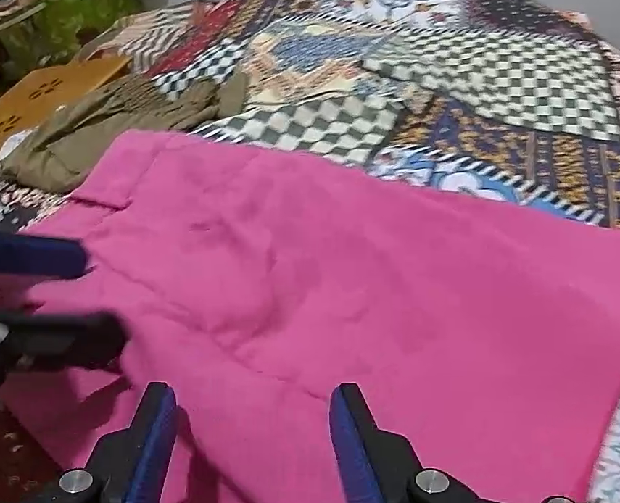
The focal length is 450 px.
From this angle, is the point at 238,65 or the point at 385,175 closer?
the point at 385,175

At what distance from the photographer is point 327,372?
0.176m

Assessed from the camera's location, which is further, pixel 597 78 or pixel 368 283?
pixel 597 78

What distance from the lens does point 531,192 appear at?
11.41 inches

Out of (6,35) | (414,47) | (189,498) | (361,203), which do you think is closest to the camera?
(189,498)

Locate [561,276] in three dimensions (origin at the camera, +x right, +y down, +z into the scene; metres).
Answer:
(0.138, 0.011, 0.218)

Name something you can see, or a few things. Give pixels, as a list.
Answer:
- cardboard box [30,120]

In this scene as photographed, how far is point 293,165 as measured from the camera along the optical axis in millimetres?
252

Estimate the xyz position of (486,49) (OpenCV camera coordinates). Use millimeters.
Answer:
(214, -240, 466)

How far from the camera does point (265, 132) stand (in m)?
0.342

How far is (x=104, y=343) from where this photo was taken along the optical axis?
5.53 inches

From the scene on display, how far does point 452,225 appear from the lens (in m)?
0.233

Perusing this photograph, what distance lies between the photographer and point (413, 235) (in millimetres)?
228

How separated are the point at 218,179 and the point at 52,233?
10.2cm

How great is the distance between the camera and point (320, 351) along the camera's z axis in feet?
0.601

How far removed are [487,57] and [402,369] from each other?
0.420 meters

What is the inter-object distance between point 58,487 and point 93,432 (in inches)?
3.50

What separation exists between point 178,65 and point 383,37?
282 millimetres
